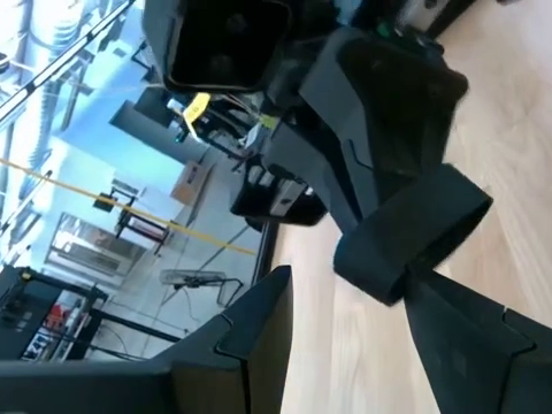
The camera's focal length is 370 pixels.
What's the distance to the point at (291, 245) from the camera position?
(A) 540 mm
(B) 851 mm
(A)
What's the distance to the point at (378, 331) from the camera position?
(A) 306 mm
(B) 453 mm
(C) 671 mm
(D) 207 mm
(A)
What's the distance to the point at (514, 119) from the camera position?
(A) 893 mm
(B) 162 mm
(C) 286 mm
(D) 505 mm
(C)
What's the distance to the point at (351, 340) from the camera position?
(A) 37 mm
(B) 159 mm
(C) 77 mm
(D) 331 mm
(D)
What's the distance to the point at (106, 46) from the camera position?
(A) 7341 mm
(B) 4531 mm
(B)
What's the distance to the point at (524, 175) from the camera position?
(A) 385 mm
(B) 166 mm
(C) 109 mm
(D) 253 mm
(D)
